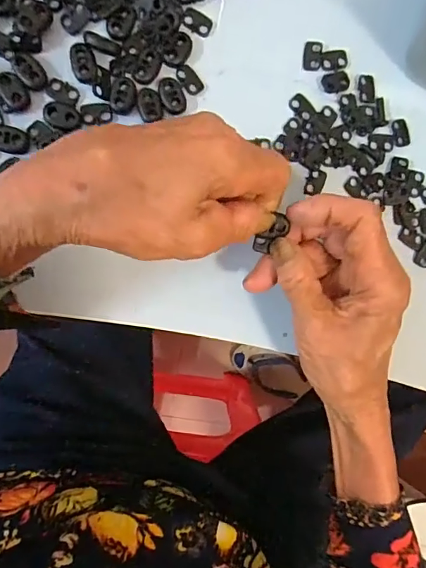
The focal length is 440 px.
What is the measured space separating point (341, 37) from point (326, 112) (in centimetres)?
4.9

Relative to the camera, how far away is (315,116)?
1.015 feet

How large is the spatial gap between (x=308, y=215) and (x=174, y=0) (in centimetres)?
16.3

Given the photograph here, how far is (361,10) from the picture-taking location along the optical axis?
314 mm

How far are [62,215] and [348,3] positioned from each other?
0.818 feet

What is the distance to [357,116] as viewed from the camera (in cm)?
31.2

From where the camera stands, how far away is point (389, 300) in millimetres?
234

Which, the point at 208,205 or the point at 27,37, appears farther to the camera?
the point at 27,37

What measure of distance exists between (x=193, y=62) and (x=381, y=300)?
192 mm

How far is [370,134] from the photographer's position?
31.2cm

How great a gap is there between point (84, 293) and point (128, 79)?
134mm

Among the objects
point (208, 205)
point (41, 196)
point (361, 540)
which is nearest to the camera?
point (41, 196)

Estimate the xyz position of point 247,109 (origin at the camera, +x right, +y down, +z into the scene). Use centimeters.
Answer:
(2.5, -10.9, 30.8)

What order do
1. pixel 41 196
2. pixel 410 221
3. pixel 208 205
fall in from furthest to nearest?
pixel 410 221 → pixel 208 205 → pixel 41 196

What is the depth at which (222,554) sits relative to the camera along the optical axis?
32.4 cm

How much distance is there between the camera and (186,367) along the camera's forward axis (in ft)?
3.19

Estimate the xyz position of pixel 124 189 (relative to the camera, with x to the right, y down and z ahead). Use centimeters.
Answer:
(-3.5, -3.5, 18.8)

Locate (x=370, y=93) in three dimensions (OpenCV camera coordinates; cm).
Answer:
(10.9, -12.4, 31.5)

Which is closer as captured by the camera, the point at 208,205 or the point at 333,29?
the point at 208,205

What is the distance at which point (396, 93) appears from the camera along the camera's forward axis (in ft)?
1.03

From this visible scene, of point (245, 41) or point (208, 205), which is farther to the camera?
point (245, 41)

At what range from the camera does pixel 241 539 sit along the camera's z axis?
34.1 cm

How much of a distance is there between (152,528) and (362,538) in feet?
0.49
